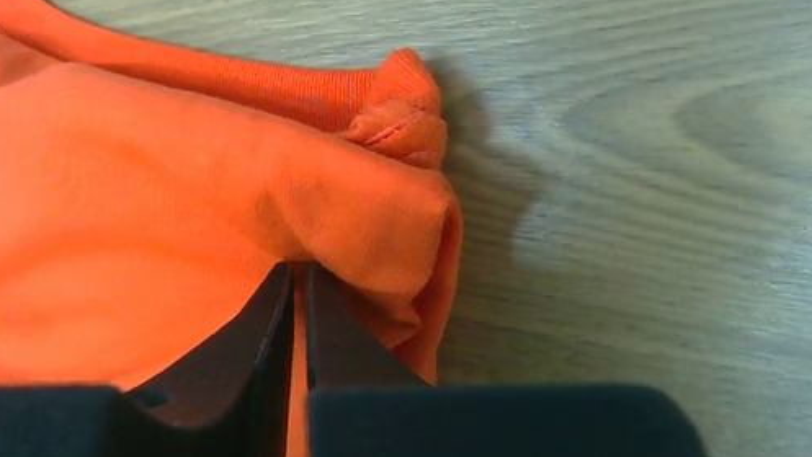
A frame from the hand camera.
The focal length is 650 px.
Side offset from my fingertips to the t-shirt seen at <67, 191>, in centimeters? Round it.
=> left 6 centimeters
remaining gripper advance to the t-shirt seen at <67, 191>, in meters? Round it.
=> 0.03 meters
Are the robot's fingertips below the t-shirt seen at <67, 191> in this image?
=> yes
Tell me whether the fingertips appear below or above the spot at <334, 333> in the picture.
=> above
